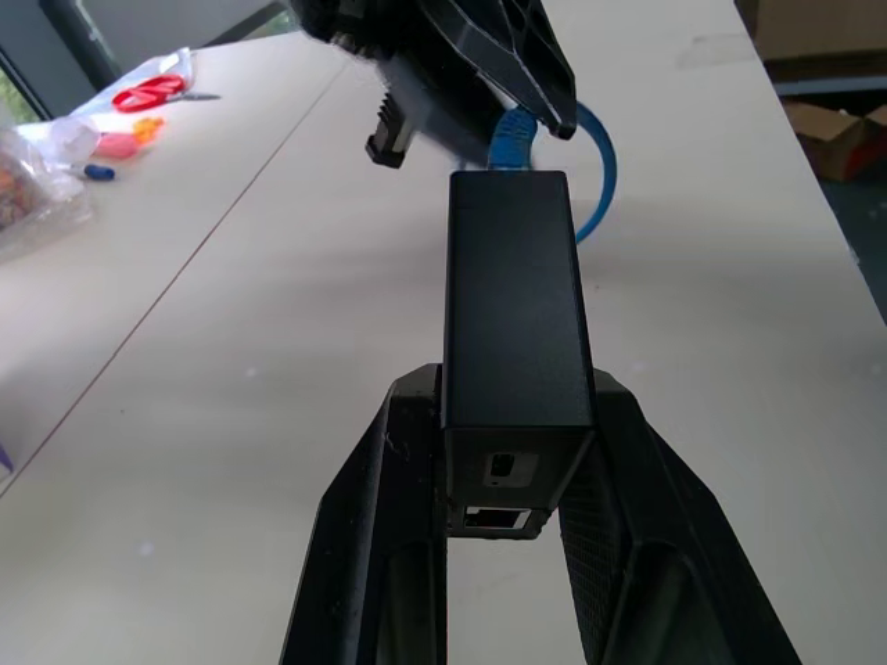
Would the small matte black rectangular box make it through a 0.008 m-wide passage? (Y/N) -> N
What's the span of the small matte black rectangular box along its longest direction? [metres] -> 0.06 m
depth from camera for the small matte black rectangular box
[metres] -> 0.07 m
